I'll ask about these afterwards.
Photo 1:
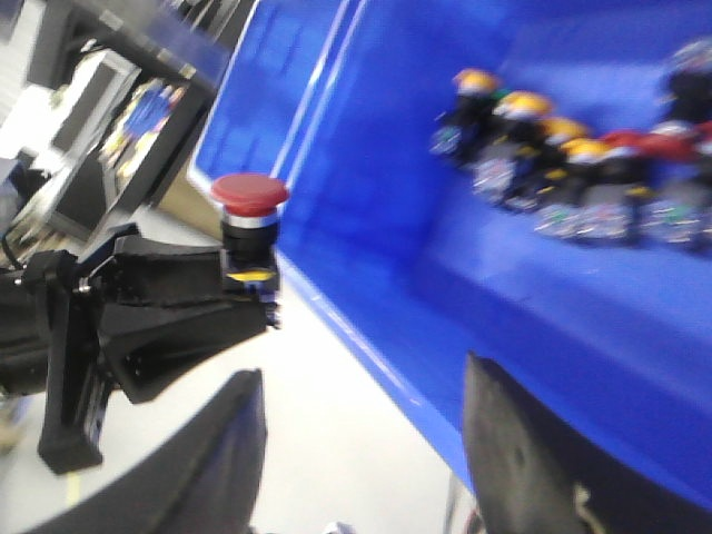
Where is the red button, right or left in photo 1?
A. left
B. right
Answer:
A. left
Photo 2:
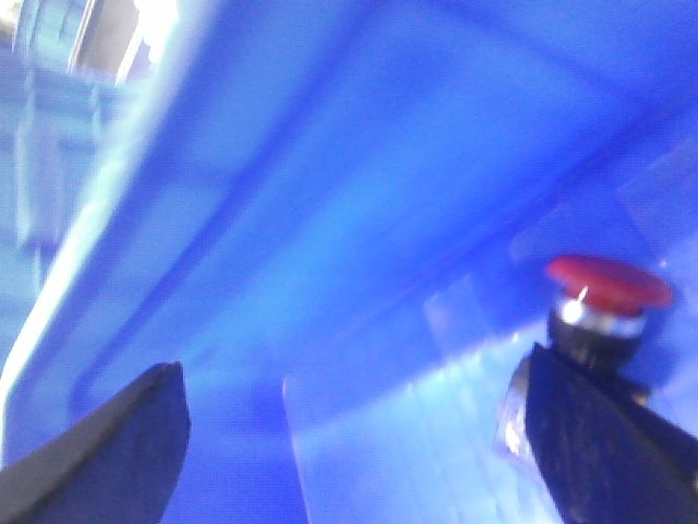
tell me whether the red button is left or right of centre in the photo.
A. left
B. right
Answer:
B. right
